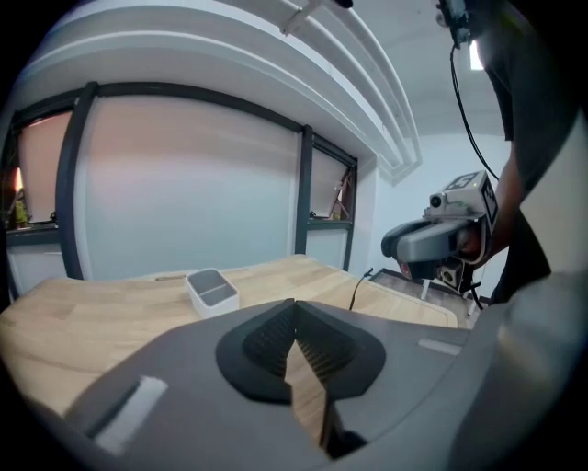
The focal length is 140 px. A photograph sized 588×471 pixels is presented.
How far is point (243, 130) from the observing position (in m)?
0.851

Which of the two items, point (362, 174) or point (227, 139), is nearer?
point (227, 139)

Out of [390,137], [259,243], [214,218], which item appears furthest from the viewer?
[390,137]

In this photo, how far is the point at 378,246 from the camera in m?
1.996

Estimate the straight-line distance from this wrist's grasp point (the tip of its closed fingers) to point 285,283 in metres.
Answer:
0.413

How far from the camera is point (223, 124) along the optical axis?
0.757 m

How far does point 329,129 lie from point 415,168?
1956mm

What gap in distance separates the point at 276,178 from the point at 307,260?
74.1 centimetres

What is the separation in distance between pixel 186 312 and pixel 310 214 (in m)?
1.582

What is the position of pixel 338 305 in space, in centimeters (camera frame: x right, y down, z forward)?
(13.6, 21.7, 37.7)

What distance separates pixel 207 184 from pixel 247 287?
0.735 meters

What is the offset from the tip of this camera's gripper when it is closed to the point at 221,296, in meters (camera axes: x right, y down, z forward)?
(-0.192, 0.110, 0.207)

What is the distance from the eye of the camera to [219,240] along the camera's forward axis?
2.969ft

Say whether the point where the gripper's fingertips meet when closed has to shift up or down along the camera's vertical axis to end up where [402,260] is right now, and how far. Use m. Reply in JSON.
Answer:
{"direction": "up", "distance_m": 0.024}

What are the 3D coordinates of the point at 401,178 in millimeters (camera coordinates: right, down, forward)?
(1984, -1010, 2071)

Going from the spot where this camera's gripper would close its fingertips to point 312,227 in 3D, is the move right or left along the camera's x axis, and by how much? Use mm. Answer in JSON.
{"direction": "right", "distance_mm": 192}

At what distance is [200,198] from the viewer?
2.567ft

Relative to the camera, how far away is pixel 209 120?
0.692 m

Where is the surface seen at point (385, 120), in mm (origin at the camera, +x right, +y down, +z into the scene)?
(1007, -1243, 1086)

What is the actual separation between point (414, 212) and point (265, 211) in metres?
2.495

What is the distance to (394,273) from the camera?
2.276 meters

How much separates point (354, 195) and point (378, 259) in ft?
3.988

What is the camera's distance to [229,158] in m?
0.846

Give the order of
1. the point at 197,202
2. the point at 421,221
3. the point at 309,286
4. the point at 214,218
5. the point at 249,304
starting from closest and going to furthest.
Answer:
the point at 421,221
the point at 249,304
the point at 309,286
the point at 197,202
the point at 214,218

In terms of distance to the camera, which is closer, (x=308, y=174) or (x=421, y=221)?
(x=421, y=221)

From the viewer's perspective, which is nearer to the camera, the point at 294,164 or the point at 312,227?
the point at 294,164

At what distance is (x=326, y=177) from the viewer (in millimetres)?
1640
